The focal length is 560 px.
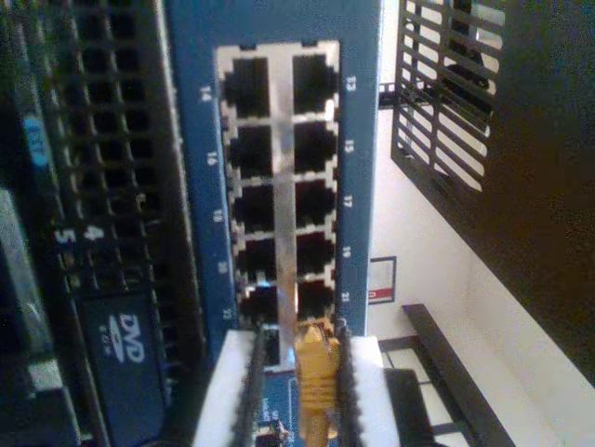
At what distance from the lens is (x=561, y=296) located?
32.5 cm

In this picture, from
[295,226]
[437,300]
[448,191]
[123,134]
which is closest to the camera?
[123,134]

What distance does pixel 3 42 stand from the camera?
0.320 feet

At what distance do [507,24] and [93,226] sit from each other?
1.048 ft

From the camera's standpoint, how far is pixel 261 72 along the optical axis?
121mm

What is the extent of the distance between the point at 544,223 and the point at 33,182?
29.8cm

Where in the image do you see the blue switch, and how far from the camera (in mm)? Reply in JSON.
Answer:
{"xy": [363, 112], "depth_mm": 130}

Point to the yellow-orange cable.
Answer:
(316, 377)

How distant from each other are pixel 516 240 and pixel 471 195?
6.8cm

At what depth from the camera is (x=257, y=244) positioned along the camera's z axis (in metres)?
0.142

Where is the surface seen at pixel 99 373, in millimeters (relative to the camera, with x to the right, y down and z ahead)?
(-48, 36, 133)

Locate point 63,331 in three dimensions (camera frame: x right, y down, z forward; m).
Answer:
(-0.053, 0.024, 0.126)

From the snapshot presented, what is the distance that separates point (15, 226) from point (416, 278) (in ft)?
10.276

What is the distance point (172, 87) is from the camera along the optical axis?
0.111 meters

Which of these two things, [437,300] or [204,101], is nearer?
[204,101]

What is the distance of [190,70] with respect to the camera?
0.383 feet

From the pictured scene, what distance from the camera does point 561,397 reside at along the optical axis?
8.464ft

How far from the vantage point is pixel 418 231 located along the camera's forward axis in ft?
10.013

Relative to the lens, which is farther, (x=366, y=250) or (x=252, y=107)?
(x=366, y=250)
